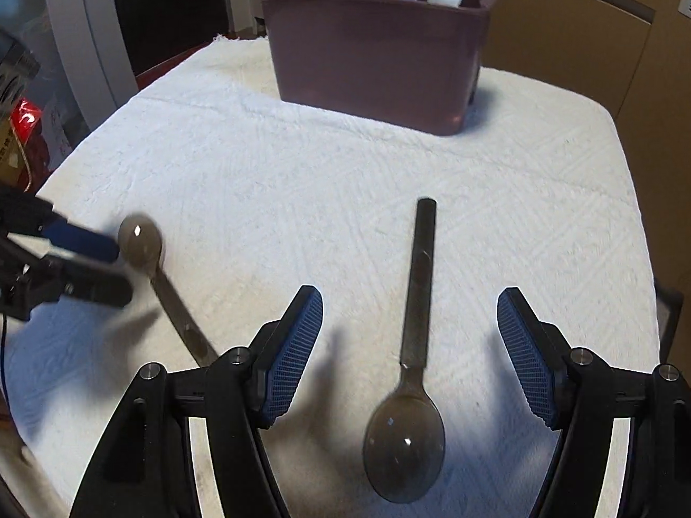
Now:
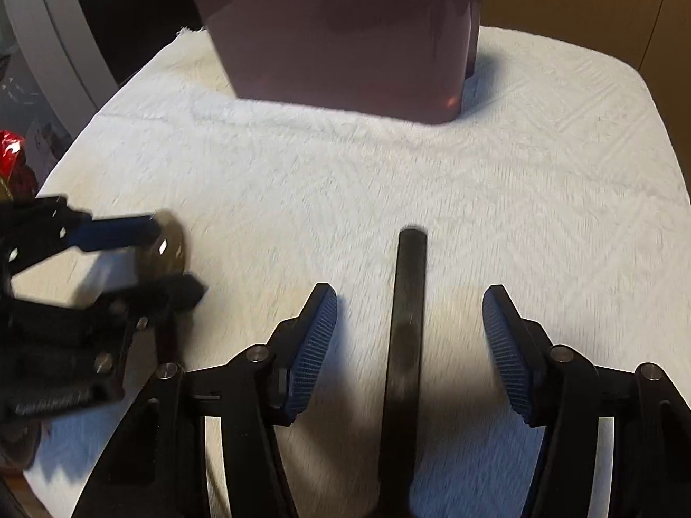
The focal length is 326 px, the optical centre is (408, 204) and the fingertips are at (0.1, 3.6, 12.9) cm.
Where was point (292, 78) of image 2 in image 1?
[337, 90]
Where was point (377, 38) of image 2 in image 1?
[408, 68]
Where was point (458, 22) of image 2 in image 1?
[467, 64]
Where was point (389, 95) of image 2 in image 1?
[411, 110]
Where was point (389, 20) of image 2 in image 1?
[419, 57]
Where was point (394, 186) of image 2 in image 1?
[413, 173]
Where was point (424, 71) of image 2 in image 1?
[440, 95]
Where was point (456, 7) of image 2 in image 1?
[466, 52]
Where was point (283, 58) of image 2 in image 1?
[332, 74]
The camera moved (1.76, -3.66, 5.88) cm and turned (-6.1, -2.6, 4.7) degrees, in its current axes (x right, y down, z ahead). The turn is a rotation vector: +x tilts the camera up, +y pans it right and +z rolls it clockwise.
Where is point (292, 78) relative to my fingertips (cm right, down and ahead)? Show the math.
Same point in image 1: (337, 90)
Lens distortion: too large to triangulate
Depth by eye ≈ 18.6 cm
Right of the camera ≈ -7.3 cm
Down from the camera ≈ -8.0 cm
From the fingertips = (right, down, depth) - fingertips = (-7.3, -8.0, 18.6) - (0.1, 3.6, 12.9) = (-7.4, -11.6, 5.7) cm
Would the fingertips close on that exact spot? no
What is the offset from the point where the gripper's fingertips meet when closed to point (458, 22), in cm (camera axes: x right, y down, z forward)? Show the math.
Same point in image 1: (467, 64)
Lens distortion: large, but it mostly cancels out here
Without the rotation = (467, 64) rotated by (6.1, 2.6, -4.7) degrees = (472, 14)
Parallax in x = 472 - 458 = 14 px
Pixels from centre = 472 - 408 = 64 px
Depth = (focal length * move right - pixels from centre * move ahead) / parallax = (326 * 1.76 - 64 * 5.88) / 14 = (573.76 - 376.32) / 14 = 197.44 / 14 = 14.1 cm
Right of the camera ≈ 2.5 cm
Down from the camera ≈ -9.0 cm
From the fingertips = (right, down, depth) - fingertips = (2.5, -9.0, 14.1) - (0.1, 3.6, 12.9) = (2.4, -12.6, 1.2) cm
Would the fingertips close on that exact spot? no
